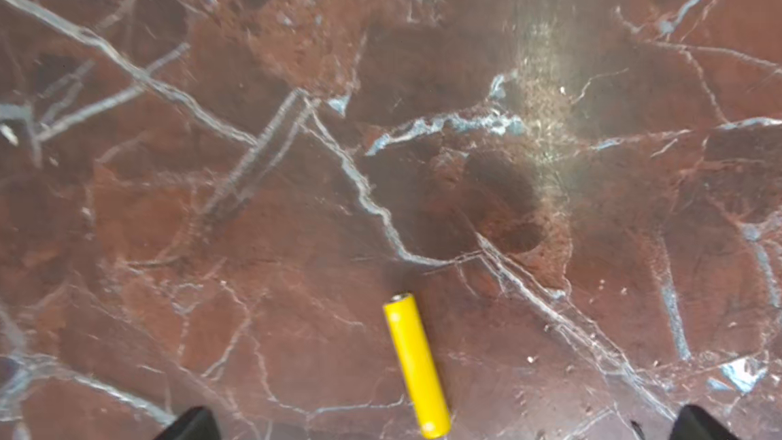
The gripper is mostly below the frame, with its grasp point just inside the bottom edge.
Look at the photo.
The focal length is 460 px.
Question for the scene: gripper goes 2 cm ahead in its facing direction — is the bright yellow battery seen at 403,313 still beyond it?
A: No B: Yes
B
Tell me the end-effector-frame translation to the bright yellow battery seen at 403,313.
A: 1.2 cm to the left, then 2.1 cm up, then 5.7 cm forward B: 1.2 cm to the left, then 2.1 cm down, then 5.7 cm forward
B
